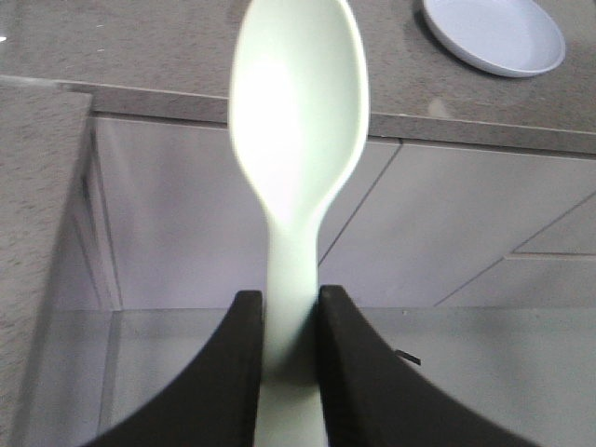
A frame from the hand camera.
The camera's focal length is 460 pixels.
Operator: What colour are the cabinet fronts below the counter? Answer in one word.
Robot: Grey
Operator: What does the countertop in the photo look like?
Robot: It is a grey-brown, speckled surface that looks like stone.
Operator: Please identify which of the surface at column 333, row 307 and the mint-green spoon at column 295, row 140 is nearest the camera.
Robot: The surface at column 333, row 307.
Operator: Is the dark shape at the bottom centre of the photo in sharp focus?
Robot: No, it looks blurry, with soft edges.
